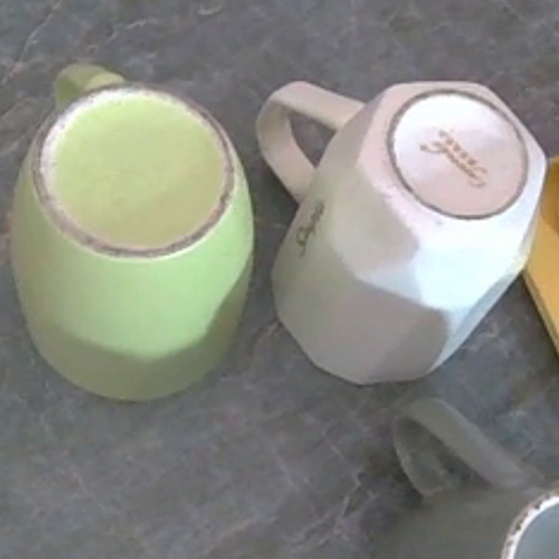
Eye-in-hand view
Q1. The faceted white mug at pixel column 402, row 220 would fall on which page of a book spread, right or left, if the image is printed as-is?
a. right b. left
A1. a

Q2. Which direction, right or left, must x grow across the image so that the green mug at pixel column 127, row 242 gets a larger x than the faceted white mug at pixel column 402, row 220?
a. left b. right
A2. a

